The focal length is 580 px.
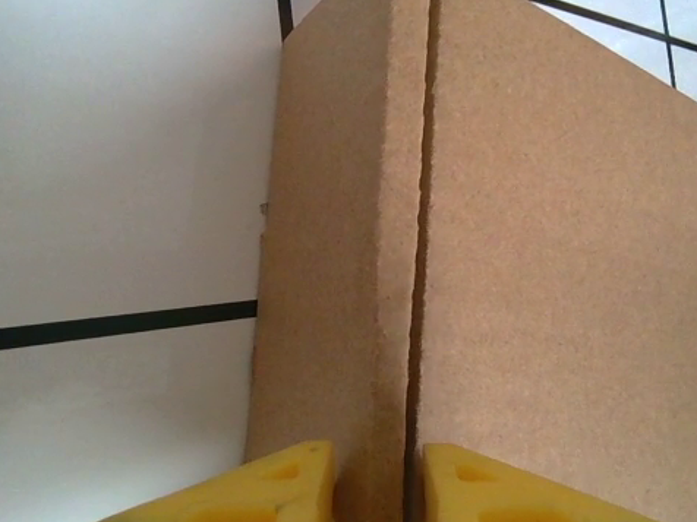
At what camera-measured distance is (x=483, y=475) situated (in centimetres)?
7.8

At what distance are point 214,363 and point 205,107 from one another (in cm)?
5.8

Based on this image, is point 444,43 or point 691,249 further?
point 691,249

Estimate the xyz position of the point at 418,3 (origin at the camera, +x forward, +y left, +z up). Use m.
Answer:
(0.103, -0.013, 0.046)

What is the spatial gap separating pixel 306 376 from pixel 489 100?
0.063m

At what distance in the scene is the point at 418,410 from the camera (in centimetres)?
9.3

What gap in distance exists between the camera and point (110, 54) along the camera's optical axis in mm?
123

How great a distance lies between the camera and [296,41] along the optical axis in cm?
13.5

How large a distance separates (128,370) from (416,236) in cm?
6.6

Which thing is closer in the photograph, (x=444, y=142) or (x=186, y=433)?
(x=444, y=142)

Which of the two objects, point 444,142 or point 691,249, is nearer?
point 444,142

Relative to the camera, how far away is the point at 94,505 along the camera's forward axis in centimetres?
11.2

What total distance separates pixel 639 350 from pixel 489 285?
5.1 centimetres

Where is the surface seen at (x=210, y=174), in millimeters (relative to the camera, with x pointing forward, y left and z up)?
(132, 31, 20)

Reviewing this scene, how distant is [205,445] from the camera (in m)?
0.125

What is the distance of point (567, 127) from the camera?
0.123 m

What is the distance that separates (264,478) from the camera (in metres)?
0.078
